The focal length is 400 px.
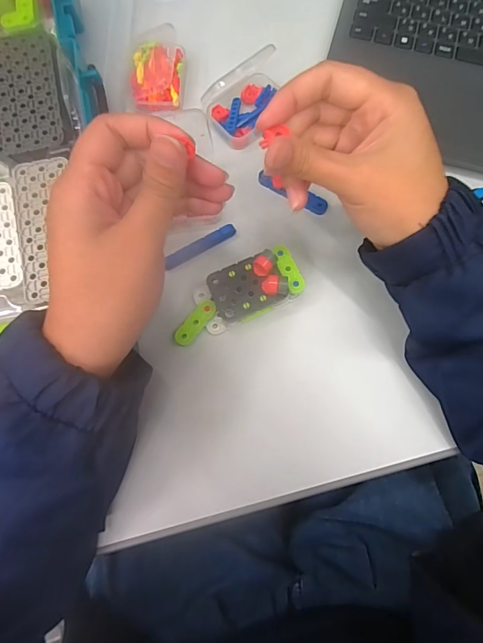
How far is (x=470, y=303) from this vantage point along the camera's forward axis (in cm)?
20.5

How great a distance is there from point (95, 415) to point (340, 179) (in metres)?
0.17

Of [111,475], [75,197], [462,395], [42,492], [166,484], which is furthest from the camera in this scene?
[166,484]

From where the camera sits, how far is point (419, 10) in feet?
1.09

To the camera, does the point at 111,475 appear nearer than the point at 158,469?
Yes

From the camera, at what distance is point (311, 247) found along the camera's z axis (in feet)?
1.01

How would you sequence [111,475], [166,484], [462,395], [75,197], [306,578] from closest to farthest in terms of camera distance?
1. [75,197]
2. [111,475]
3. [462,395]
4. [166,484]
5. [306,578]

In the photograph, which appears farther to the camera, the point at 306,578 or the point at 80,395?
the point at 306,578

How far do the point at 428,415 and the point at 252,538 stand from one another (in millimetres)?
253

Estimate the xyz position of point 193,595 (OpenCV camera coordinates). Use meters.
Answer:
(-0.042, 0.246, 0.383)

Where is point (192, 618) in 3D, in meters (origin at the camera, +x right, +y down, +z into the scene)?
(-0.042, 0.260, 0.375)

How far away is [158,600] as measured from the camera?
0.39 meters

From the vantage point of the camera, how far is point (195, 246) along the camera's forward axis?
0.30 m

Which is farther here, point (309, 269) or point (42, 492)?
point (309, 269)

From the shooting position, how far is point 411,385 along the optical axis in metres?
0.28

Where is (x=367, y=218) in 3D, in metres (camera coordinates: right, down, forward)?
(0.068, -0.056, 0.208)

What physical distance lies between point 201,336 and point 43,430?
127 millimetres

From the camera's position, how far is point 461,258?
0.653 feet

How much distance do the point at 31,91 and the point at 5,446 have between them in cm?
24.8

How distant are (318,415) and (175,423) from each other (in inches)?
3.93

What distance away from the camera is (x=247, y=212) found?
31.5cm

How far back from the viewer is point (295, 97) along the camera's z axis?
0.20 metres

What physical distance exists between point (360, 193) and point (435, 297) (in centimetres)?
7.1
